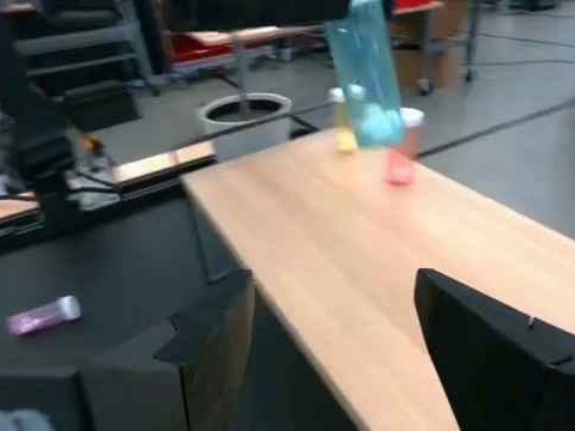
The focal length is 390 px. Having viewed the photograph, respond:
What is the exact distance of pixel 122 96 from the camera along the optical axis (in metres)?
3.526

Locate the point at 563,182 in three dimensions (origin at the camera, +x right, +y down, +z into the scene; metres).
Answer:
(1.528, -0.183, 2.089)

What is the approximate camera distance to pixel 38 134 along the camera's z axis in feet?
1.743

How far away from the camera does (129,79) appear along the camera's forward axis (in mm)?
3980

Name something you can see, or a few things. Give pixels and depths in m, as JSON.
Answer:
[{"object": "teal bottle", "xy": [367, 74], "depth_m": 0.154}]

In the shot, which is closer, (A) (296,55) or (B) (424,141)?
(B) (424,141)

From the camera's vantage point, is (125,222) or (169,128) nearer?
(125,222)

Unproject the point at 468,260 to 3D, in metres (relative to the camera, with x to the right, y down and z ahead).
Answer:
(0.120, 0.030, 0.253)

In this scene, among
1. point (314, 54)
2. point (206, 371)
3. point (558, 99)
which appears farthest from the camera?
point (314, 54)

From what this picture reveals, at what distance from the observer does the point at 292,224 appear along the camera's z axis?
30.7 centimetres

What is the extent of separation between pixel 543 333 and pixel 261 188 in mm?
303

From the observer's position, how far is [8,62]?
0.480m

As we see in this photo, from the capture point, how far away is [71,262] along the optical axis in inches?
21.04

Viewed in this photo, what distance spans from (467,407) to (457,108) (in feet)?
11.240

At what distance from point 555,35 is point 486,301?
567.3cm

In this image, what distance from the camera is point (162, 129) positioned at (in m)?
3.301

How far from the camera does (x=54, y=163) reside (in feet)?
1.836
